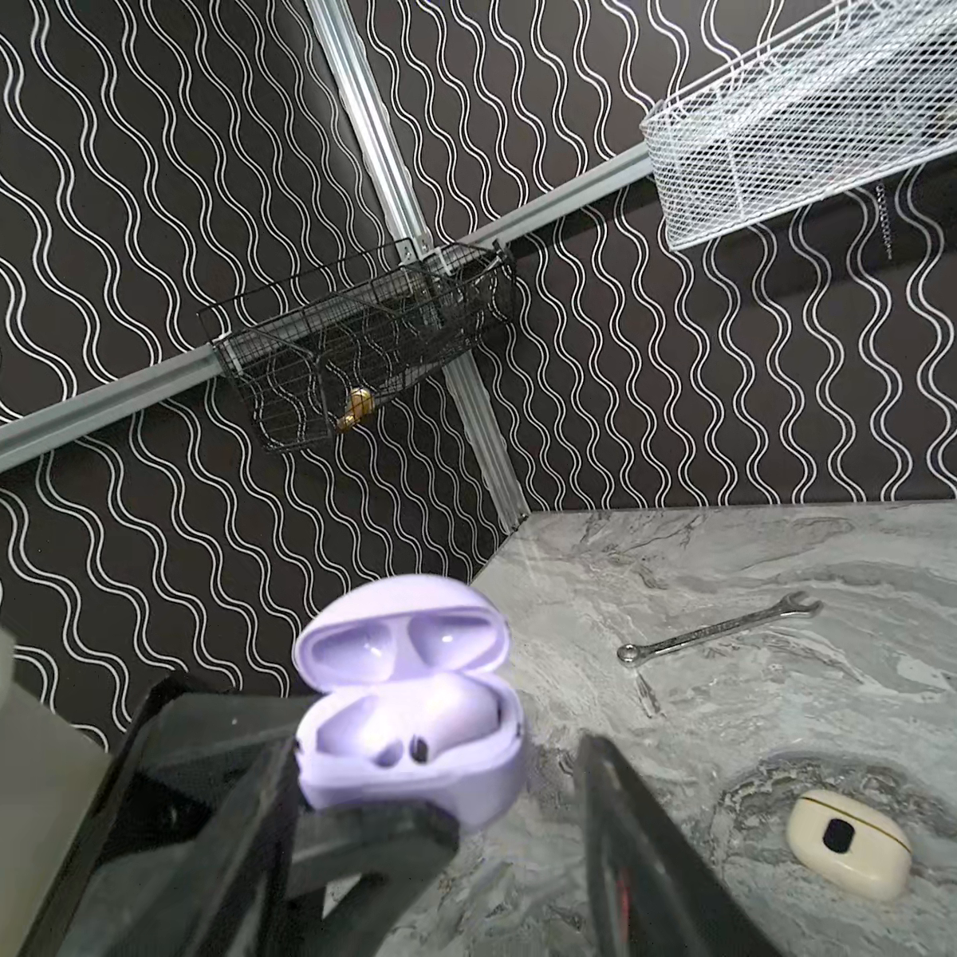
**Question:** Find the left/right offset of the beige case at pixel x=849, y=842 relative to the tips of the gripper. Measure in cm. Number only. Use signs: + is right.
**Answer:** +22.8

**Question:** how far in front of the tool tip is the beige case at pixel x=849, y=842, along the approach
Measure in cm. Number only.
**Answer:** 11.0

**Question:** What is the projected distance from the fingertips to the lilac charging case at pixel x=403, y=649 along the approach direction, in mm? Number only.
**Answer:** 25

